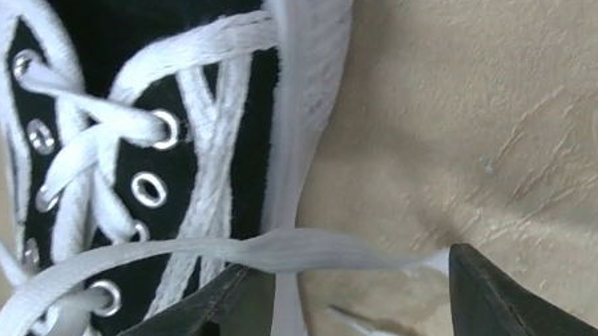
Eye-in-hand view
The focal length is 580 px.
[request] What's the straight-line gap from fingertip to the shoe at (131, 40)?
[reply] 7.3 cm
